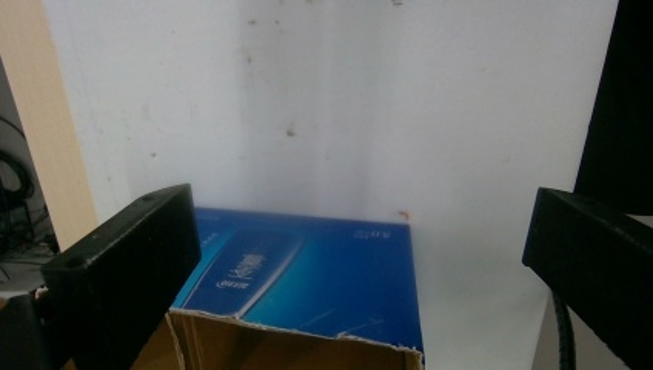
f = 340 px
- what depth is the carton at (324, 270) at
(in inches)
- About 9.8 in
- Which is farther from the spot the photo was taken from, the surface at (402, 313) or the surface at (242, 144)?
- The surface at (242, 144)
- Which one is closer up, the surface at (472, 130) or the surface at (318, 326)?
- The surface at (318, 326)
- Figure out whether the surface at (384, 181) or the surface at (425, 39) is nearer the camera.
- The surface at (425, 39)
